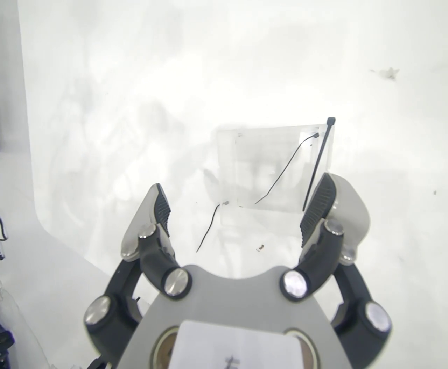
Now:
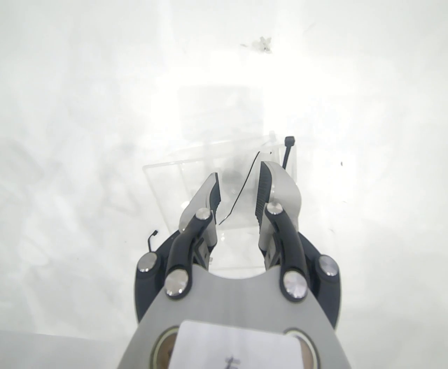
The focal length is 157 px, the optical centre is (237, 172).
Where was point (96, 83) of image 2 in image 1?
[239, 76]
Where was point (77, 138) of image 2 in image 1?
[205, 111]
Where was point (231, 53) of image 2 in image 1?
[358, 74]
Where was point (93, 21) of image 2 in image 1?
[259, 35]
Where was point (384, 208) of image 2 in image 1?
out of view
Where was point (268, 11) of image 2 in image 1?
[403, 50]
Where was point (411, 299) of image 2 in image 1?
out of view
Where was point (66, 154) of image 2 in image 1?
[190, 120]
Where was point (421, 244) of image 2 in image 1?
out of view
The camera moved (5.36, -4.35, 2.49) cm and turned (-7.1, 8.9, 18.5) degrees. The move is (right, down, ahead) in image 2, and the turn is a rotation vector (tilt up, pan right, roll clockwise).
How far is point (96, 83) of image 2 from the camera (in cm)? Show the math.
In image 1: (239, 76)
Lens distortion: small
Corrected for the turn = (239, 76) rotated by (7.1, -8.9, -18.5) degrees = (176, 53)
Parallax in x = 176 - 96 = 80 px
Pixels from centre = 176 - 237 = -61 px
Depth = (focal length · move right - pixels from centre · move ahead) / parallax = (157 · 5.36 - (-61) · 2.49) / 80 = (841.52 - (-151.89)) / 80 = 993.41 / 80 = 12.4 cm
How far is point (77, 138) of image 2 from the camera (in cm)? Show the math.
In image 1: (205, 111)
Lens distortion: small
Corrected for the turn = (205, 111) rotated by (7.1, -8.9, -18.5) degrees = (153, 103)
Parallax in x = 153 - 77 = 76 px
Pixels from centre = 153 - 237 = -84 px
Depth = (focal length · move right - pixels from centre · move ahead) / parallax = (157 · 5.36 - (-84) · 2.49) / 76 = (841.52 - (-209.16)) / 76 = 1050.68 / 76 = 13.8 cm
